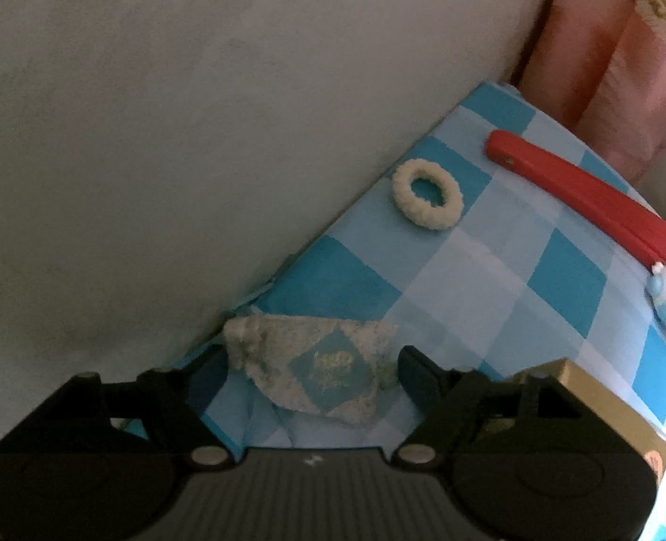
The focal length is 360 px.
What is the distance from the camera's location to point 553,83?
322 mm

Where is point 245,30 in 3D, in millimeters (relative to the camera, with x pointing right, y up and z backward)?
(-20, 56, -67)

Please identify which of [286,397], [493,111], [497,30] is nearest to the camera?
[286,397]

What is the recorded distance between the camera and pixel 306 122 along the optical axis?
11.4 centimetres

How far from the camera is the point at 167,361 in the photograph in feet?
0.480

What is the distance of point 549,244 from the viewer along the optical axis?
196mm

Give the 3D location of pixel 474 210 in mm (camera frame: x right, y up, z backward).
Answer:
(87, 37, -202)

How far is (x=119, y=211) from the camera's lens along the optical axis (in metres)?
0.075

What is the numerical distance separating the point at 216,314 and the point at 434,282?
0.112 metres

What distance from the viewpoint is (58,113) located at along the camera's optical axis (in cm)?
4.5

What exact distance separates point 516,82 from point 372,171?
329mm

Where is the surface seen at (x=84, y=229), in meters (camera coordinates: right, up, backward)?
(-0.058, 0.010, -0.068)

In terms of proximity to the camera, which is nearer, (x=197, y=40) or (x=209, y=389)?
(x=197, y=40)

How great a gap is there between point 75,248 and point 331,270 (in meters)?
0.129

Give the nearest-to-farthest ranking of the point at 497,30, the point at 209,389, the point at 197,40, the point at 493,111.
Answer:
the point at 197,40, the point at 209,389, the point at 497,30, the point at 493,111

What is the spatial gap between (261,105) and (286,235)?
0.257ft

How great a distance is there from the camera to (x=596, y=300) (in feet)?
0.595

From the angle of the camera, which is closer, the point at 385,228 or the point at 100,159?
the point at 100,159

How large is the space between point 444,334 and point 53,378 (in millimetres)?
171

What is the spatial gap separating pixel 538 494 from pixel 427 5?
0.168 meters

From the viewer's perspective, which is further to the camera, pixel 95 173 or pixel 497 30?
pixel 497 30

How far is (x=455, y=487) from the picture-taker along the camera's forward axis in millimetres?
49

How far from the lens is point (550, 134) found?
0.783 ft
